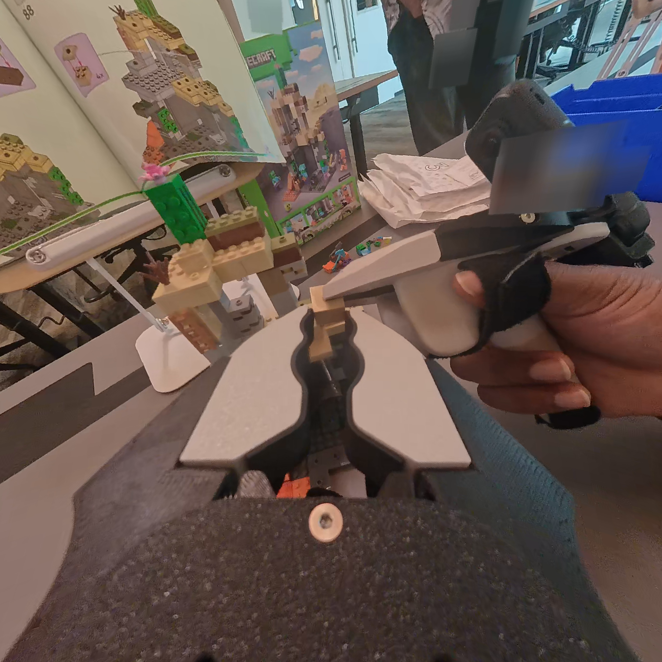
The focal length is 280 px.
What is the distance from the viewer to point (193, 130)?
26.2 cm

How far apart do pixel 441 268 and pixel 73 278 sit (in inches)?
140.18

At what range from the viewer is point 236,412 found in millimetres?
74

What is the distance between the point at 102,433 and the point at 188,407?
339 mm

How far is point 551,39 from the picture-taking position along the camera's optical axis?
2932 millimetres

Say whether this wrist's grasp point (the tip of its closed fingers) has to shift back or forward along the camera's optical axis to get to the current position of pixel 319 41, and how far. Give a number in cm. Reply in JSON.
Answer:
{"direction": "forward", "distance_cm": 26.0}

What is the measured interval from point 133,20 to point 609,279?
0.409 m

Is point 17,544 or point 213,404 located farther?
point 17,544

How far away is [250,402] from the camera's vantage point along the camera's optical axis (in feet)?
0.252

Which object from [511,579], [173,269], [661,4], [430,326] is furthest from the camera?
[661,4]

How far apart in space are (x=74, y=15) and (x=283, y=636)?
0.411m

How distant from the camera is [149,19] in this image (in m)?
0.253

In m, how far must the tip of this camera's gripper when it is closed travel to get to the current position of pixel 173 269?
0.100

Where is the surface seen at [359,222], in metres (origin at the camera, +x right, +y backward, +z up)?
(0.053, -0.521, 0.203)

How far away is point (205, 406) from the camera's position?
75 mm

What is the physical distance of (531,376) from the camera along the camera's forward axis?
135mm

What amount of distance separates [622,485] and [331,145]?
545 millimetres

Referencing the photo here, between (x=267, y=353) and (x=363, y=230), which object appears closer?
(x=267, y=353)

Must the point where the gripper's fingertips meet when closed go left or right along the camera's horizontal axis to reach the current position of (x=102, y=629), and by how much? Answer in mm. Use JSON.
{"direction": "left", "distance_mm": 30}

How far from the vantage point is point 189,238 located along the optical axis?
6.38 inches

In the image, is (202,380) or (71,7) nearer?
(202,380)

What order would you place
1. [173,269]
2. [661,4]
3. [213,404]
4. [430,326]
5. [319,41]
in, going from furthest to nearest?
[661,4], [319,41], [173,269], [430,326], [213,404]

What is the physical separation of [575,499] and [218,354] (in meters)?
0.250

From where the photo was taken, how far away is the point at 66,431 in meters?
0.330

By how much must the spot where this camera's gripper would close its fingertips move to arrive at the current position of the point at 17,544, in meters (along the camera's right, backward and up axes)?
(-0.279, -0.105, -0.201)

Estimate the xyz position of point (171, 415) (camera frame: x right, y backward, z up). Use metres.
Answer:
(-0.042, -0.072, -0.022)

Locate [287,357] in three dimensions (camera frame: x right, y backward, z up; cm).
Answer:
(-1.5, -9.3, -0.9)
